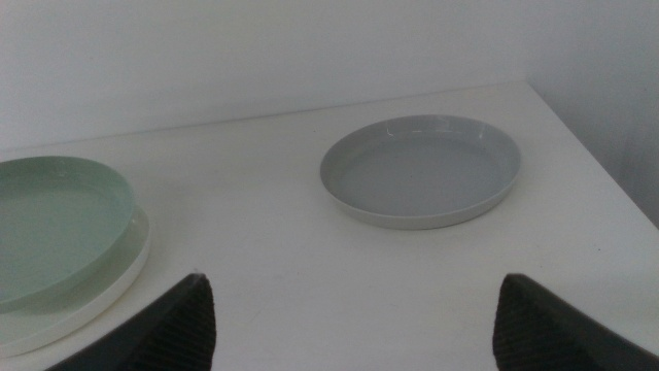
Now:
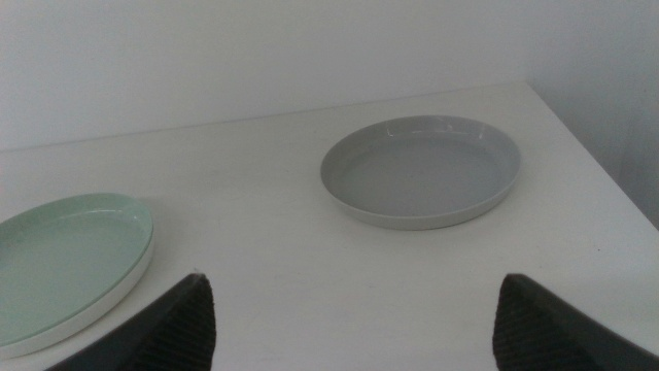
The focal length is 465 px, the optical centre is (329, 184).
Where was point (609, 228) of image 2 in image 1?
[609, 227]
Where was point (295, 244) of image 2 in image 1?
[294, 244]
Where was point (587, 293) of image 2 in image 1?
[587, 293]
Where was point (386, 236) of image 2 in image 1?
[386, 236]
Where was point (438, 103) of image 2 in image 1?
[438, 102]
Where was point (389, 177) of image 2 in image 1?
[389, 177]
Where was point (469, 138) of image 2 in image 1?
[469, 137]
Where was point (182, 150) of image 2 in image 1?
[182, 150]
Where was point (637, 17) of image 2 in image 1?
[638, 15]
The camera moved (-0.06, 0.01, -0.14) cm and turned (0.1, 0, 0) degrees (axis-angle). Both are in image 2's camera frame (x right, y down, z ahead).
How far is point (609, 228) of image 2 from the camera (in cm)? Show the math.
Same point in image 1: (609, 227)
Lens distortion: small
Without the rotation = (609, 227) rotated by (-0.1, 0, 0) degrees = (609, 228)
Disparity in x = 609 − 609 = 0 px, too small to triangulate
Depth ≈ 35.7 cm
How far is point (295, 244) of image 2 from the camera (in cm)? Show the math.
Same point in image 1: (294, 244)
Lens distortion: small
Without the rotation = (294, 244) rotated by (-0.1, 0, 0) degrees = (294, 245)
Disparity in x = 294 − 295 = -1 px, too small to triangulate
Depth ≈ 39.3 cm
